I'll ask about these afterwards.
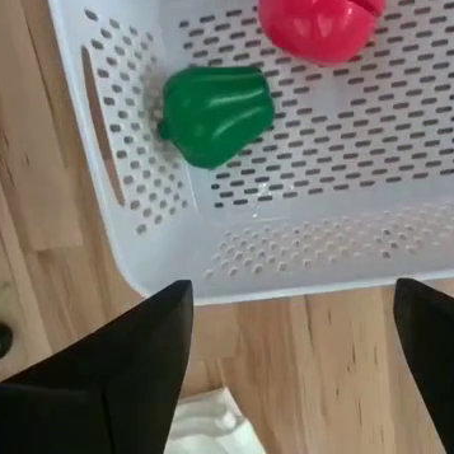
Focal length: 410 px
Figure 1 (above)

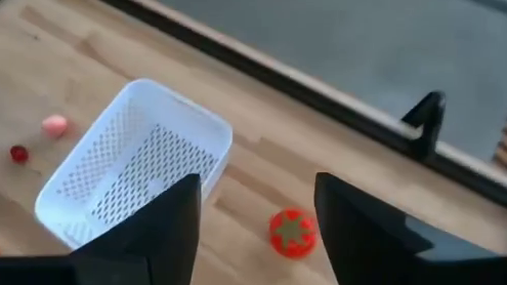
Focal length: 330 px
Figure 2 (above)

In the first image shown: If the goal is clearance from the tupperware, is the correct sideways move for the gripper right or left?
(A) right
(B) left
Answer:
(B)
